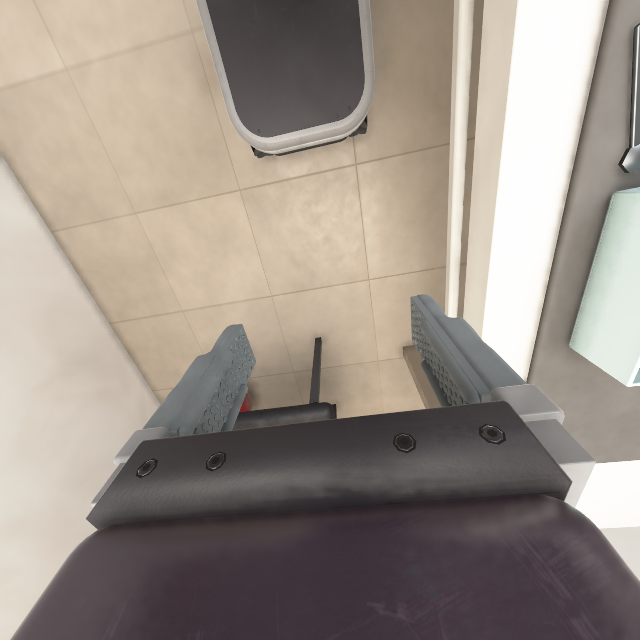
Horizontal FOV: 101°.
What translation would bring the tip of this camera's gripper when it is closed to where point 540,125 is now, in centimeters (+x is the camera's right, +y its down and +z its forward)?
(24.4, -22.6, 14.3)

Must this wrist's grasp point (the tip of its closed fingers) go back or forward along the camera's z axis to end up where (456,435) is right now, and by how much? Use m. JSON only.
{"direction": "back", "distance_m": 0.098}

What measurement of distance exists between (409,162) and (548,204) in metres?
0.755

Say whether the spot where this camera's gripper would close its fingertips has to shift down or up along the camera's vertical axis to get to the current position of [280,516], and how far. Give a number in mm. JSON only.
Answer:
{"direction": "down", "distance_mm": 30}

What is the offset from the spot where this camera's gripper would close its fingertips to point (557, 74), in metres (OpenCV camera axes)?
(0.245, -0.264, 0.122)

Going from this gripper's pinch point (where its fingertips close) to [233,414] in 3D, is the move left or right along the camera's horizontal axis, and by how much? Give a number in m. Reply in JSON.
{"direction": "left", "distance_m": 0.044}

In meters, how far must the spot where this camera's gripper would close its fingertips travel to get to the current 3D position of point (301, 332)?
1.157

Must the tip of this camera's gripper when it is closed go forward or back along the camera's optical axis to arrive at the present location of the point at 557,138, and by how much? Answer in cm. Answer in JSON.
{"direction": "forward", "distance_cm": 14.8}

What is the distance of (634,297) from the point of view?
11.90 inches

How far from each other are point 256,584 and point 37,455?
1443 mm

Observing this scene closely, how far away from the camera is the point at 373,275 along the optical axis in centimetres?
115.7

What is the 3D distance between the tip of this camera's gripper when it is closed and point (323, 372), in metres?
1.294

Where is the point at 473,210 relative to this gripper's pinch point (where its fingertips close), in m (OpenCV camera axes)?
(0.225, -0.170, 0.239)

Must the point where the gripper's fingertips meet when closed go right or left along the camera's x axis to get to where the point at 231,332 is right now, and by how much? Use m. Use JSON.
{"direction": "left", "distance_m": 0.053}

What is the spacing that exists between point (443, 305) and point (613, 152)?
957 mm

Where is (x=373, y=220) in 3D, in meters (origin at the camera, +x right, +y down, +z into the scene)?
(0.214, -0.398, 1.051)

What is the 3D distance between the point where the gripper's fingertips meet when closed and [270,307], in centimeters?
112.1

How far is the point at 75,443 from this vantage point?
1085mm

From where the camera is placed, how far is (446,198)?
3.300 ft

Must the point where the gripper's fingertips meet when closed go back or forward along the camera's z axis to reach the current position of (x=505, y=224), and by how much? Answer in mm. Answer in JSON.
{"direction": "forward", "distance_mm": 192}
